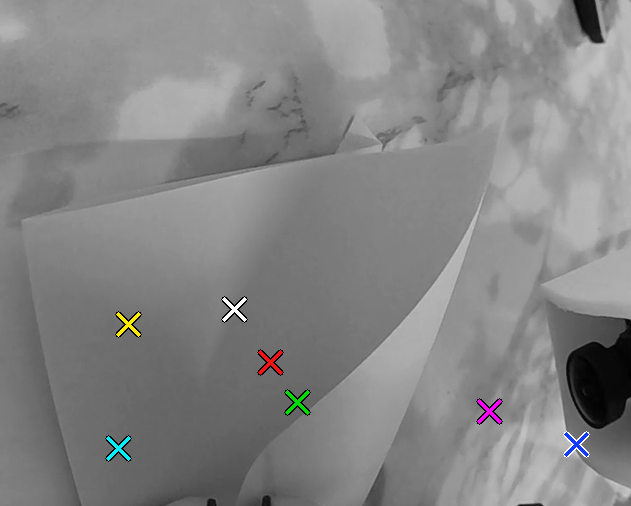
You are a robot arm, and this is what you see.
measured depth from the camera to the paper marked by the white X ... 9 centimeters
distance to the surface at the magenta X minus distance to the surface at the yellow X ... 11 centimeters
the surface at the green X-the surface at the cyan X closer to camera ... The surface at the cyan X
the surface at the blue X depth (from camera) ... 11 centimeters
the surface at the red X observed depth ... 10 centimeters
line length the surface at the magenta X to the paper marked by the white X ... 13 centimeters
